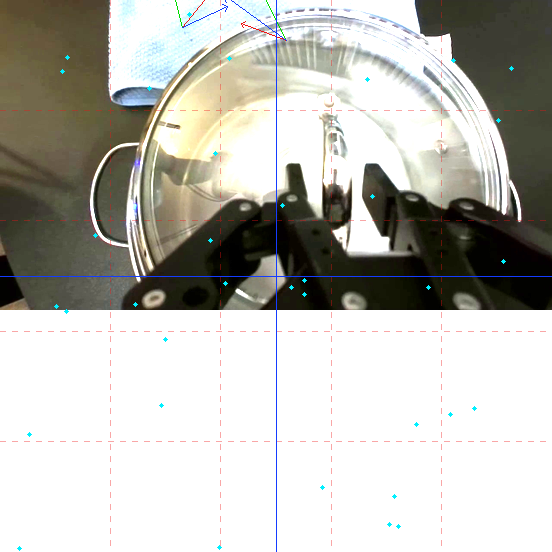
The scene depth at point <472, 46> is 35.6 centimetres.
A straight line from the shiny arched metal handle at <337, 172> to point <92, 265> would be 27.8 centimetres long.
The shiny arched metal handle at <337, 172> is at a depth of 15.9 centimetres.
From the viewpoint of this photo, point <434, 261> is 8.3 centimetres away.
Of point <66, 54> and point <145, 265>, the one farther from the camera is point <66, 54>.
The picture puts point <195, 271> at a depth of 8.7 centimetres.
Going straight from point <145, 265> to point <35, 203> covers 22.0 centimetres.
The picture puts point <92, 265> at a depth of 31.0 centimetres.
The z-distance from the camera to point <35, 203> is 31.7 centimetres.
